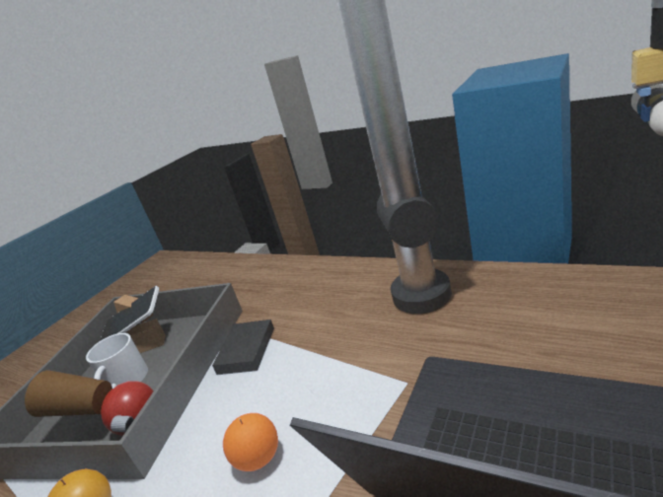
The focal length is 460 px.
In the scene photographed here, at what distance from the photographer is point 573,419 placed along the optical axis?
0.558 m

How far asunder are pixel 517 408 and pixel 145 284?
3.327 ft

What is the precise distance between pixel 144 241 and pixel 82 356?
52.8 cm

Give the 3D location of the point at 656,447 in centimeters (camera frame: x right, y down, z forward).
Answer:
(36.4, 22.3, 50.2)

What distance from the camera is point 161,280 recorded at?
1.260 meters

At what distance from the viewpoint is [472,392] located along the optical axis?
0.635m

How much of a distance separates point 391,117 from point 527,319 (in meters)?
0.400

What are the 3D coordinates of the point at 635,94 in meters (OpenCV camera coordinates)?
(0.594, -0.302, 0.874)

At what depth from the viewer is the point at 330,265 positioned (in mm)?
1091

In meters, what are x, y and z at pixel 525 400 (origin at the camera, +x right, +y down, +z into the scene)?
(0.258, 0.203, 0.601)

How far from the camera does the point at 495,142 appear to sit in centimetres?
172.8

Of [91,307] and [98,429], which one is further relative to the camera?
[91,307]

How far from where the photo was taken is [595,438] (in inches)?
20.81

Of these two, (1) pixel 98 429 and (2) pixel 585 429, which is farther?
(1) pixel 98 429

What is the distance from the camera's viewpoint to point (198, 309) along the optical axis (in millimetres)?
1021

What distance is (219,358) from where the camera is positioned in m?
0.835

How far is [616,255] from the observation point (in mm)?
1985

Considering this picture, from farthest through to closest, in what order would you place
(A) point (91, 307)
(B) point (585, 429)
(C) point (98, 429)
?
(A) point (91, 307) > (C) point (98, 429) > (B) point (585, 429)

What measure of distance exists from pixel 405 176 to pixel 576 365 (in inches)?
14.94

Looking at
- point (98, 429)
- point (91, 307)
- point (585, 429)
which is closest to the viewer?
point (585, 429)

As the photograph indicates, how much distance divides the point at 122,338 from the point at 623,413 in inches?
32.89

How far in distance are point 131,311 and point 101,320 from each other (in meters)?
0.116
